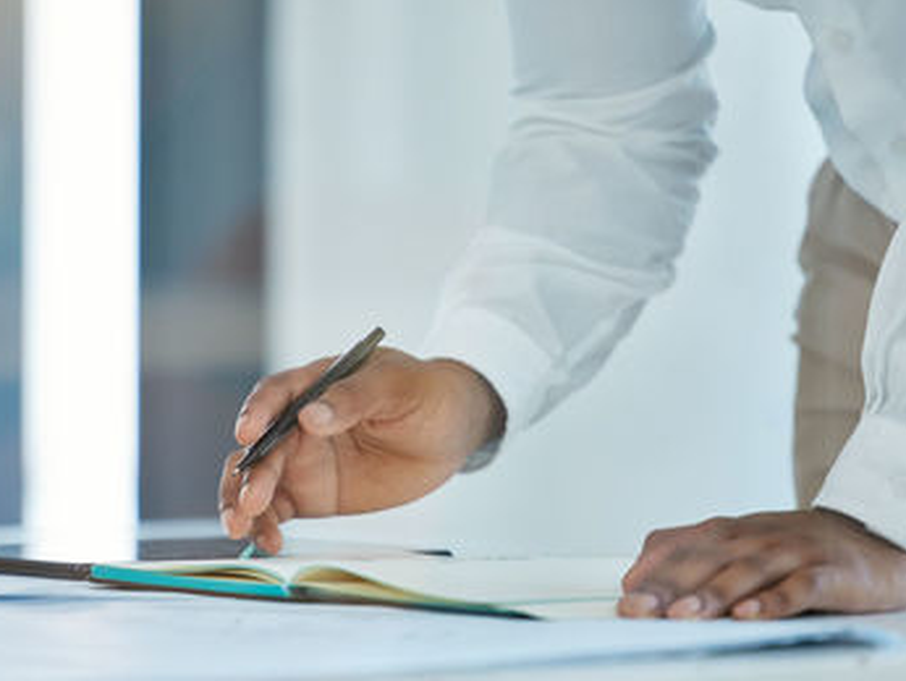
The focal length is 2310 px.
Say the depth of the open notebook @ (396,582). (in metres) 1.182 metres
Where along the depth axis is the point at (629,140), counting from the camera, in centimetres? 166.9 centimetres
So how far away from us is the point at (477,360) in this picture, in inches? 61.9 inches
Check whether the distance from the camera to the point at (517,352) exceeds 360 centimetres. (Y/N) N
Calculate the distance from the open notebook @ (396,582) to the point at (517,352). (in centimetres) 43.2 centimetres
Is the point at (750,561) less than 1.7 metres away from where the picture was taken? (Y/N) Y
